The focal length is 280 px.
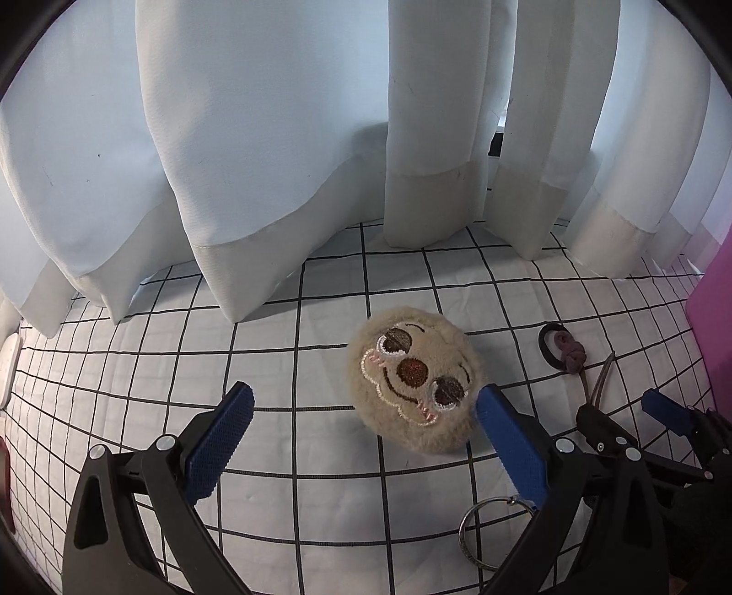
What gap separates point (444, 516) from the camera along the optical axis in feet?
0.366

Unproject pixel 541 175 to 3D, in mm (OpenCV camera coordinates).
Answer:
(123, -92, 154)

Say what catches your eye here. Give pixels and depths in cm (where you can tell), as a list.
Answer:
- metal key ring (485, 531)
- beige plush sloth-face charm (412, 380): 11.7 cm

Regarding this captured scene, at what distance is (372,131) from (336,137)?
39 mm

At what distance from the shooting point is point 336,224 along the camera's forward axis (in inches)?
8.69

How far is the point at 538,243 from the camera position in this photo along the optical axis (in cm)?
19.8

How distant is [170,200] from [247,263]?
124 mm

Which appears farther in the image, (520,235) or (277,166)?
(520,235)

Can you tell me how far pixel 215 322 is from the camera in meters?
0.187

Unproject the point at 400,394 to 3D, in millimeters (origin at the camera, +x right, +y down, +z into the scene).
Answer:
(14, 38, 115)

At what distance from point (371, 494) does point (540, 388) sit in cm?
12.0

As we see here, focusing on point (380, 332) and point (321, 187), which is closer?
point (380, 332)

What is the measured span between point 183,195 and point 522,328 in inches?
8.72

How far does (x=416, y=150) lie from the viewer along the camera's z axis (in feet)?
0.489

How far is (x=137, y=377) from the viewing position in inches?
6.30

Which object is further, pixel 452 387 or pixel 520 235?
pixel 520 235

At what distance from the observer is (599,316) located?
0.570 feet

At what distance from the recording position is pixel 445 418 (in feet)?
0.356
